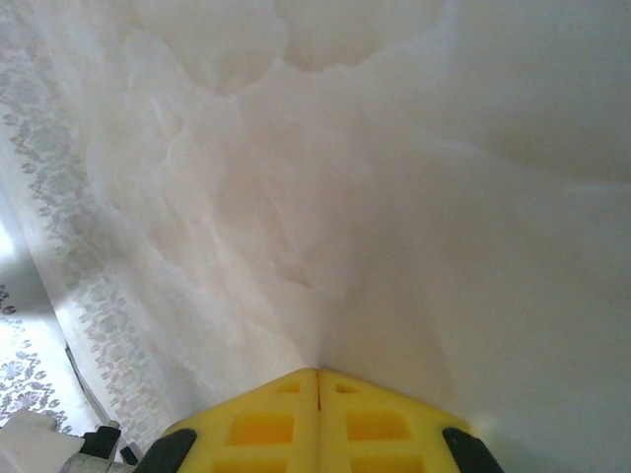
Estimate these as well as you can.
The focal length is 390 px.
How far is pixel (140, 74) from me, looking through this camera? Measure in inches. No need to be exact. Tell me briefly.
The depth of pixel (140, 74) is 4 inches.

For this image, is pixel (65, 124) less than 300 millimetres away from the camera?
Yes

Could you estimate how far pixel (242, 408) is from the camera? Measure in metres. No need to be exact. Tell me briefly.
Measured from the camera, pixel (242, 408) is 0.07 metres away.

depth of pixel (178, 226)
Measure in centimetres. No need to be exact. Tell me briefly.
The range from the camera to pixel (178, 226) is 12 centimetres.

